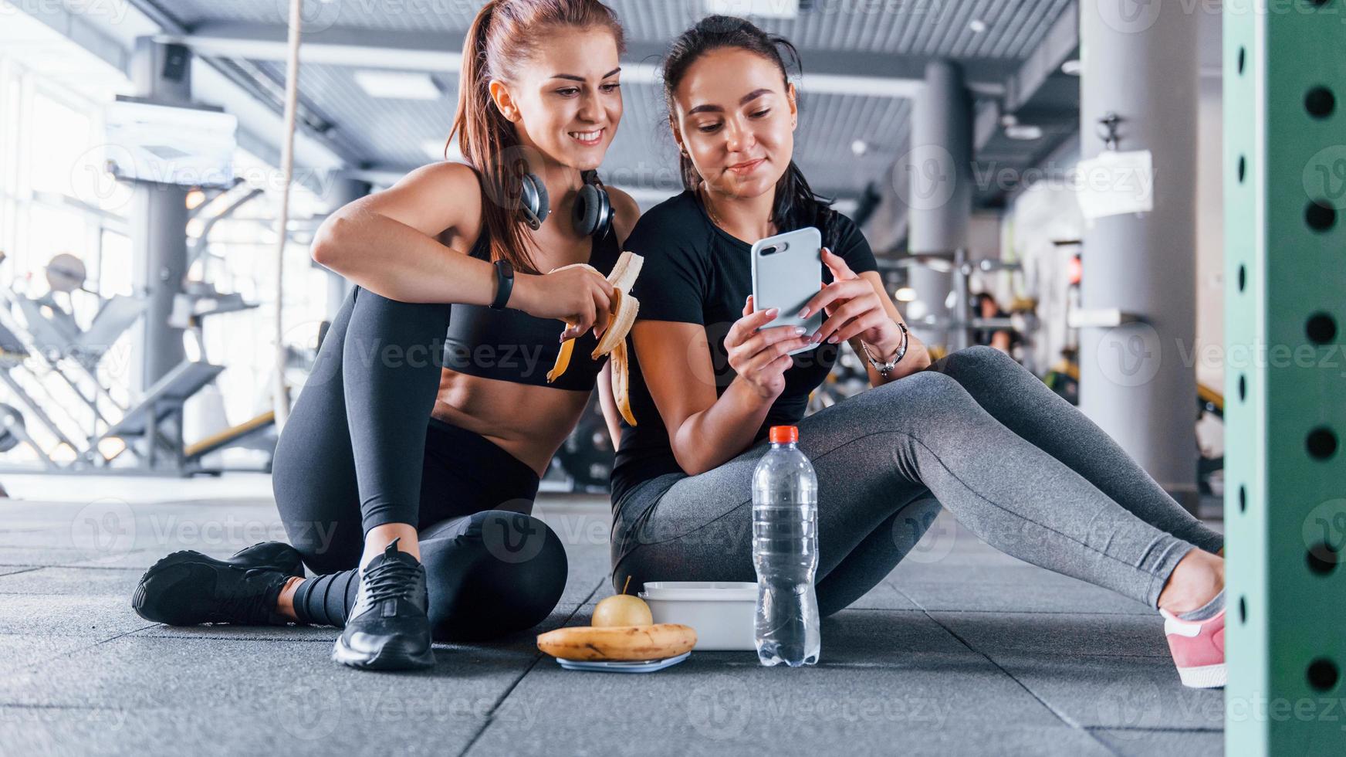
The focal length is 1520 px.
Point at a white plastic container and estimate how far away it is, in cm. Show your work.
Location: (707, 610)
Edge pixels: (641, 592), (752, 624)
Size in pixels = sqrt((752 - 641)**2 + (624 - 592)**2) = 116 px
True size ~ 13.0 cm
Depth = focal length * true size / size in pixels = 1520 * 13.0 / 116 = 170.3 cm
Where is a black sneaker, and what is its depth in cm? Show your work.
Location: (218, 586)
Edge pixels: (131, 599), (303, 574)
Size in pixels = sqrt((303 - 131)**2 + (599 - 574)**2) = 174 px
True size ~ 21.3 cm
Depth = focal length * true size / size in pixels = 1520 * 21.3 / 174 = 186.1 cm
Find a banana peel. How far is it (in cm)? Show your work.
Location: (613, 329)
Edge pixels: (622, 416), (623, 252)
Size in pixels = sqrt((623 - 622)**2 + (416 - 252)**2) = 164 px
True size ~ 18.5 cm
Depth = focal length * true size / size in pixels = 1520 * 18.5 / 164 = 171.5 cm
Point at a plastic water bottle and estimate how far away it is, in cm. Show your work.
Location: (785, 552)
Edge pixels: (782, 426), (790, 666)
Size in pixels = sqrt((790 - 782)**2 + (666 - 426)**2) = 240 px
True size ~ 26.5 cm
Depth = focal length * true size / size in pixels = 1520 * 26.5 / 240 = 167.8 cm
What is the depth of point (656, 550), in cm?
175.4
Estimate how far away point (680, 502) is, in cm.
172.3
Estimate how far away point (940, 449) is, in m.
1.57
